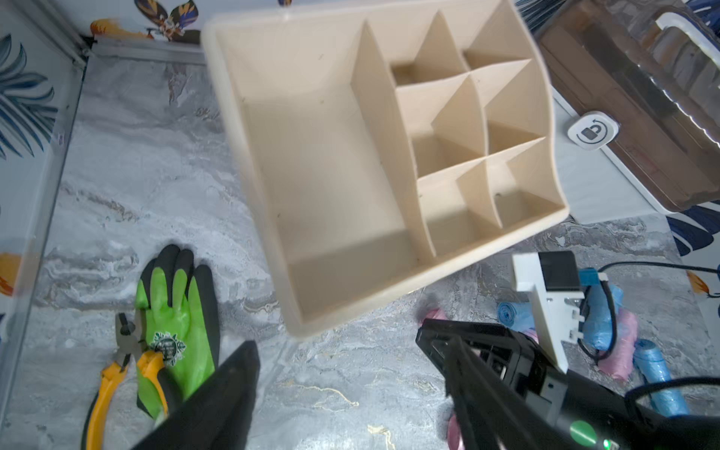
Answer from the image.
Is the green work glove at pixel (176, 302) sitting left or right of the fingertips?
left
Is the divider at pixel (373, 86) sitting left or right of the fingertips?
right
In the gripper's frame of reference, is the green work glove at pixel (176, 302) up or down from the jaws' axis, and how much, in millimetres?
down by 154 millimetres
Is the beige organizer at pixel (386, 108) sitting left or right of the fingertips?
right
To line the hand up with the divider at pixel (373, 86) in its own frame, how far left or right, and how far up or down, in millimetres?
right by 13 millimetres, up by 83 millimetres
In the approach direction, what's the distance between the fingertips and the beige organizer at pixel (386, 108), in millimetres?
109 millimetres
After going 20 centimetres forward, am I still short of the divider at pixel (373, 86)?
nope
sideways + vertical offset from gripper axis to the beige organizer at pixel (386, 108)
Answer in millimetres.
right by 20 millimetres, up by 71 millimetres
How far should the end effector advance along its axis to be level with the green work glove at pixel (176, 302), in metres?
0.177 metres
